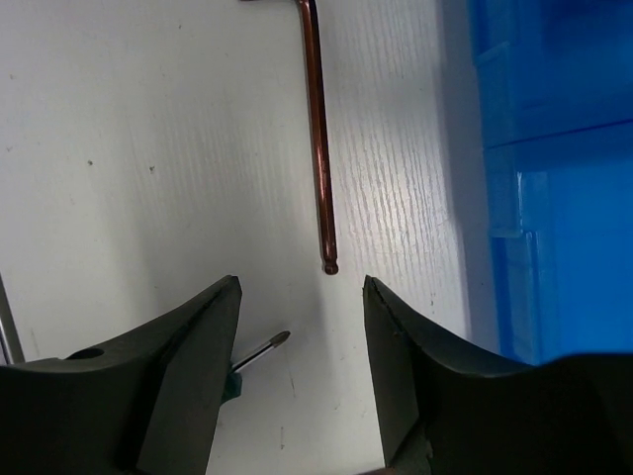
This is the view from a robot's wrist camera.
[request] How far into the scene is point (616, 316), counting from the camera?
[reply] 229 millimetres
[request] From this vantage point, how far off is point (40, 219)?
[reply] 219 millimetres
[request] Looking at this photo, what's the depth of point (384, 165)?
[reply] 218 millimetres
[request] Tell me the distance between the camera and point (232, 415).
[reply] 237 millimetres
